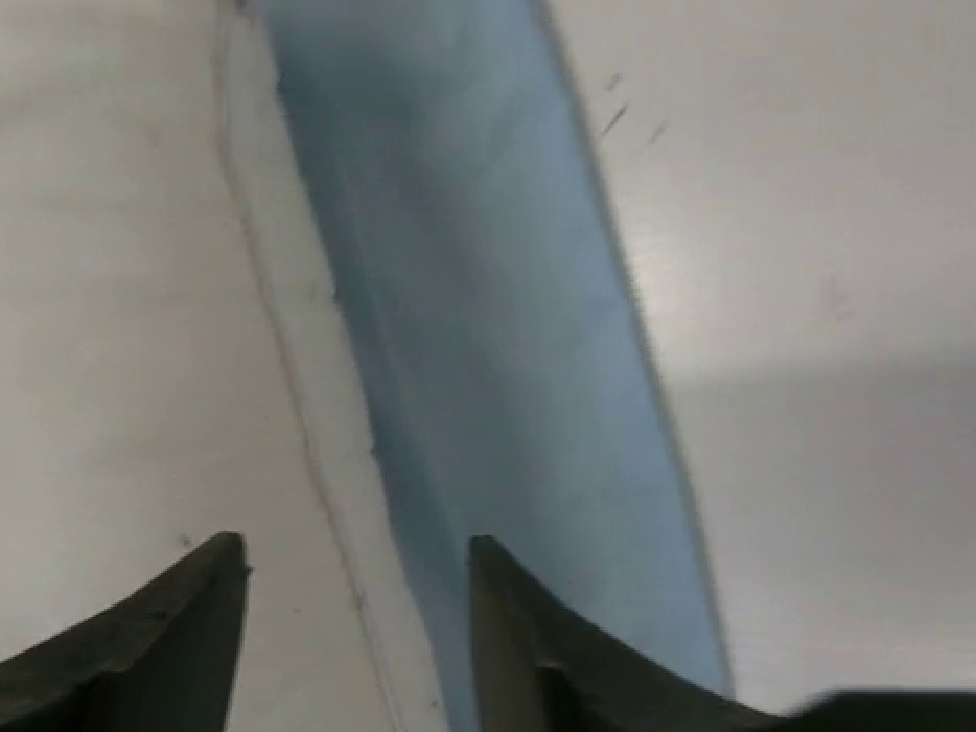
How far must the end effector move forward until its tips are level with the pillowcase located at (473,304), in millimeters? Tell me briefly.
To be level with the pillowcase located at (473,304), the gripper must still advance 146 mm.
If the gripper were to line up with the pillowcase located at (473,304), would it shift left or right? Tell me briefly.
Relative to my fingers, the pillowcase located at (473,304) is on my right.
